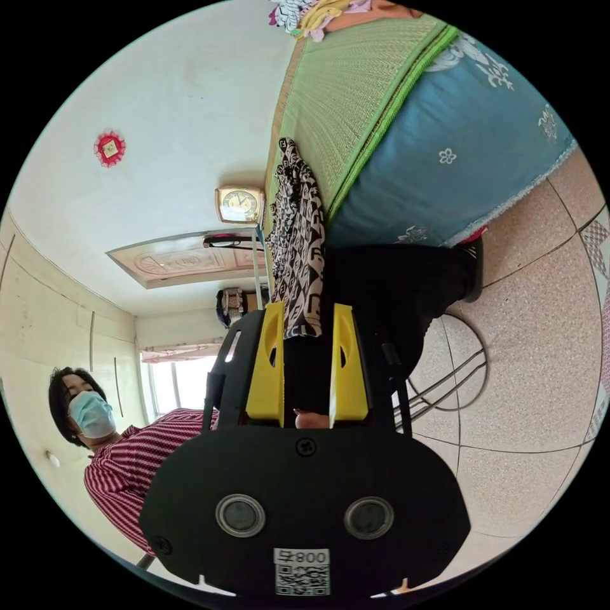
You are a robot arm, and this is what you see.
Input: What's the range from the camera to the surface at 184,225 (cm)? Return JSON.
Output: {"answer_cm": 131.8}
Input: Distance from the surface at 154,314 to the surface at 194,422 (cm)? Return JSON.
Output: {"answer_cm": 381.2}
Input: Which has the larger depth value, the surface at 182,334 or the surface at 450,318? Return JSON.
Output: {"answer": "surface at 182,334"}
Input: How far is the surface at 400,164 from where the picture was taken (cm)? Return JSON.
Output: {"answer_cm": 15.5}
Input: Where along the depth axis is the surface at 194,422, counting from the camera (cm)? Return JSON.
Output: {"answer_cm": 30.6}
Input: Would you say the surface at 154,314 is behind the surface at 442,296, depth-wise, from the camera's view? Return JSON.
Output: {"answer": true}
